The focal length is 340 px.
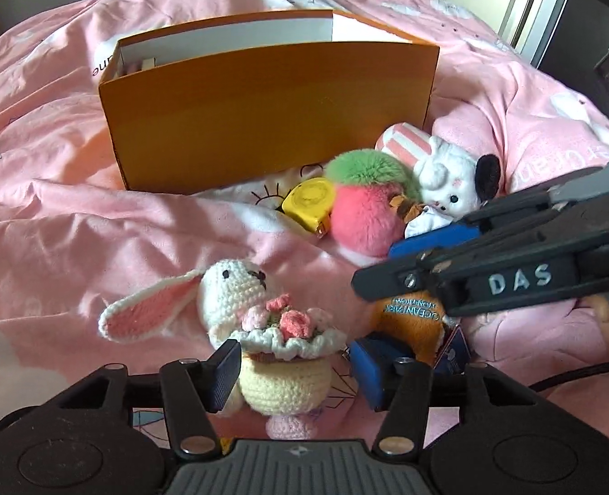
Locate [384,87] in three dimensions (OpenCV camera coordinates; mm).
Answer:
(74, -148, 282)

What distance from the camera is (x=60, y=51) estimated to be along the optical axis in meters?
0.381

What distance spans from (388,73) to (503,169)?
15.7cm

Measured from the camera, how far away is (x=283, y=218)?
27.8 cm

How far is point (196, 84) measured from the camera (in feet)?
0.708

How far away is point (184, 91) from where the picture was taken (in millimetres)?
217

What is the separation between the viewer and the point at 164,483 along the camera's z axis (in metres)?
0.045

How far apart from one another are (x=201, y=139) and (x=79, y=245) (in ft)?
0.407

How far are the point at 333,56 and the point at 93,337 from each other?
0.888 ft

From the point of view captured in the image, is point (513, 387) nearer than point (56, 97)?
Yes

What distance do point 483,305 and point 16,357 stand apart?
0.232m

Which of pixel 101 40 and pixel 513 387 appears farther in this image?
pixel 101 40

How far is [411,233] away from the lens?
0.240 m

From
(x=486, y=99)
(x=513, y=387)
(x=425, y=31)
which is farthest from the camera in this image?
(x=425, y=31)

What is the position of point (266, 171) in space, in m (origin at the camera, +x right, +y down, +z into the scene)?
(-0.034, -0.069, 0.300)

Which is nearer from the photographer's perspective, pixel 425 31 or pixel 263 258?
pixel 263 258

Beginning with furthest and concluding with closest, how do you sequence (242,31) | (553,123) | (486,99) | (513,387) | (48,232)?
(242,31) > (486,99) > (553,123) > (48,232) > (513,387)

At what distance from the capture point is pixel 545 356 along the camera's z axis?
6.20 inches

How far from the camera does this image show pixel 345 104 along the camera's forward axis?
0.922 feet

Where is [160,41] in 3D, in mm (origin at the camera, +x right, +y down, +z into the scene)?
(-178, -260, 339)

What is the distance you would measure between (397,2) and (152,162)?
112.9 centimetres

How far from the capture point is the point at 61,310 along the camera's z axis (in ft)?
0.602

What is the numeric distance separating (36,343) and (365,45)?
32.5cm
